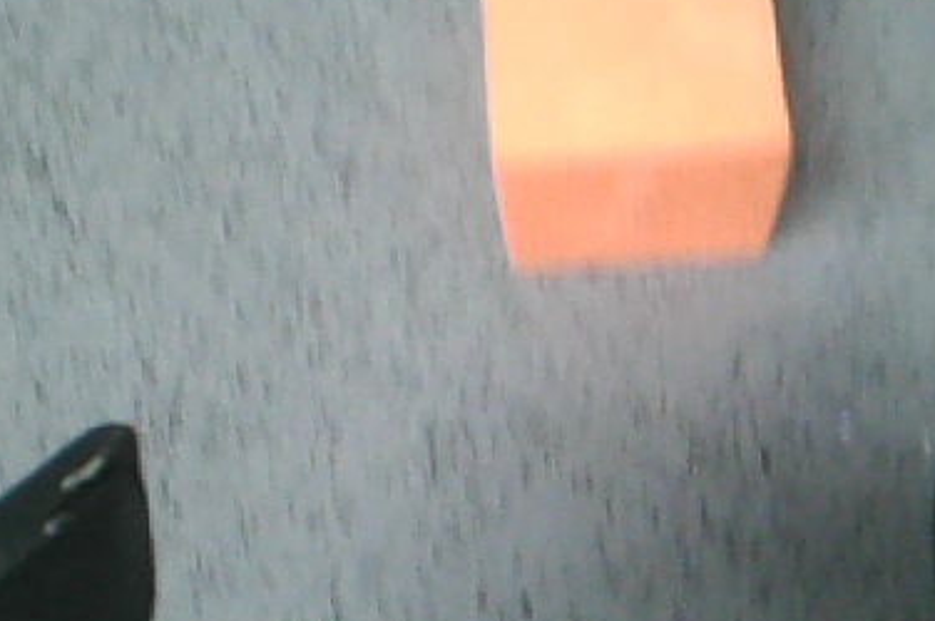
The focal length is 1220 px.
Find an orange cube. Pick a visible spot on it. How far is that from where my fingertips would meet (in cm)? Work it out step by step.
Where the fingertips would meet: pixel (570, 508), depth: about 11.7 cm
Orange cube: pixel (637, 113), depth: about 23.6 cm
Ahead = object depth - fingertip depth = 23.6 - 11.7 = 11.9 cm
Right of the fingertips: about 1.6 cm
Down from the fingertips: about -4.3 cm
Straight-line distance = sqrt(ahead^2 + right^2 + down^2) = sqrt(11.9^2 + 1.6^2 + (-4.3)^2) = 12.8 cm
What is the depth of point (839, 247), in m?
0.286
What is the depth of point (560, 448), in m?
0.269
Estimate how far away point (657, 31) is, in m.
0.243
